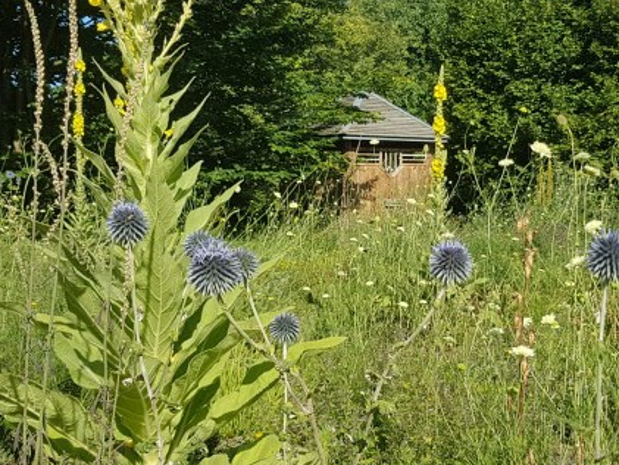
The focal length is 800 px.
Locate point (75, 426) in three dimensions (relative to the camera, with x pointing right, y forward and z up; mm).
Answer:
(-691, 2475, -578)

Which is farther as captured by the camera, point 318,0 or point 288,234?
point 318,0

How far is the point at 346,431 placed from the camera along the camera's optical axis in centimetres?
253

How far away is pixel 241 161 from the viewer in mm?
12152

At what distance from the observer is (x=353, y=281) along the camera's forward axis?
18.2 ft

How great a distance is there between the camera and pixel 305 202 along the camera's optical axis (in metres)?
11.9

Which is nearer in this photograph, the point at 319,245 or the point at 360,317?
the point at 360,317

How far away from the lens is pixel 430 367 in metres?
3.29

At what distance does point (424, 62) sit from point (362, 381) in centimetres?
2932

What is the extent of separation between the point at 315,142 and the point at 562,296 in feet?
28.4

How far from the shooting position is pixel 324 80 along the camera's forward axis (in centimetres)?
1376

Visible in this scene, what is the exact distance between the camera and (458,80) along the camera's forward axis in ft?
45.0

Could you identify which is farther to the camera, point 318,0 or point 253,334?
point 318,0

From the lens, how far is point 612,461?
88.8 inches

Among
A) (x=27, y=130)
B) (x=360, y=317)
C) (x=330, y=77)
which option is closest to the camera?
(x=360, y=317)

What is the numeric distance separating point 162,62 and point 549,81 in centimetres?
1139

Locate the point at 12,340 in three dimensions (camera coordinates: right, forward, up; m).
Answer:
(-1.44, 4.09, -0.53)

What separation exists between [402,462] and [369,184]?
38.3 ft

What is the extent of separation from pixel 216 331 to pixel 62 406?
49 centimetres

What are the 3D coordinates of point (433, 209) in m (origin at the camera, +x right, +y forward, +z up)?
(0.86, 5.52, 0.16)

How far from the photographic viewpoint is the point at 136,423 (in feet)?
8.11

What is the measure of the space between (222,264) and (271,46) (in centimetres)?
1015

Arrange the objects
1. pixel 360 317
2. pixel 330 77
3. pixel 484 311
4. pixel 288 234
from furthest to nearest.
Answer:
pixel 330 77 → pixel 288 234 → pixel 360 317 → pixel 484 311
